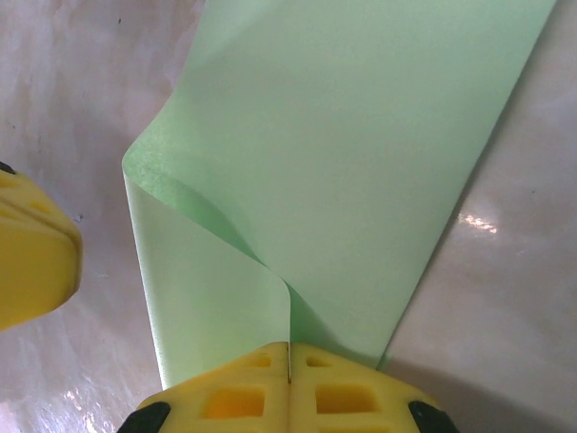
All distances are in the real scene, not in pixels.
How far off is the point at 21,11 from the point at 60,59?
0.208 feet

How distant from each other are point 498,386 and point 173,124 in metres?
0.117

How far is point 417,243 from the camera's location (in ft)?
0.264

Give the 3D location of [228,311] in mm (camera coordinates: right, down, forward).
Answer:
(-17, 27, 107)

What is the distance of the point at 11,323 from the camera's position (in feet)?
0.230

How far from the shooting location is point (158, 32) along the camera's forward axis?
0.135 meters

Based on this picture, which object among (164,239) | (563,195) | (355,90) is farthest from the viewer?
(164,239)

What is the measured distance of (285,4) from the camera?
10.3 centimetres

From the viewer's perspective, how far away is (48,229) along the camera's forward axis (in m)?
0.075

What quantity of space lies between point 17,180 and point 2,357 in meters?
0.169

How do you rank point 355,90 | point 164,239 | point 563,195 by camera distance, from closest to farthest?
point 563,195, point 355,90, point 164,239

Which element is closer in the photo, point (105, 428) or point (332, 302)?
point (332, 302)

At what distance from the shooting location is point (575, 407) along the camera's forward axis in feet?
0.210

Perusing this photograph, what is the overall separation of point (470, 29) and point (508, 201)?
3.6 centimetres

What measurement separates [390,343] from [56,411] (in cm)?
16.6

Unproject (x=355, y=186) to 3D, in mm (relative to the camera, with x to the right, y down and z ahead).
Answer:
(16, -7, 89)

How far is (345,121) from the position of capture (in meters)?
0.091

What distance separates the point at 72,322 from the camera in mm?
163

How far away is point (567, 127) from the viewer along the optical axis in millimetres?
66

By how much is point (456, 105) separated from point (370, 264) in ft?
0.126

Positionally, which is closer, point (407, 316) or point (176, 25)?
point (407, 316)

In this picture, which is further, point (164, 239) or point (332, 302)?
point (164, 239)

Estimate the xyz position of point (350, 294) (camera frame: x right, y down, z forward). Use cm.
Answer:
(1.5, 1.8, 8.8)
